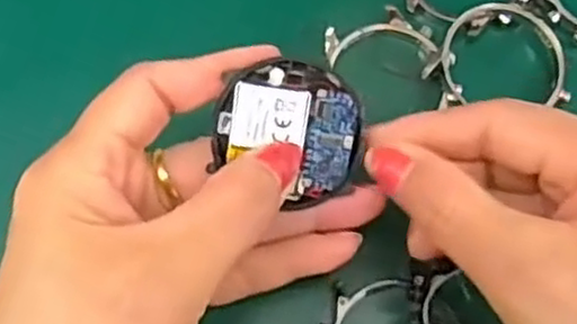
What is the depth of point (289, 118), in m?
0.220
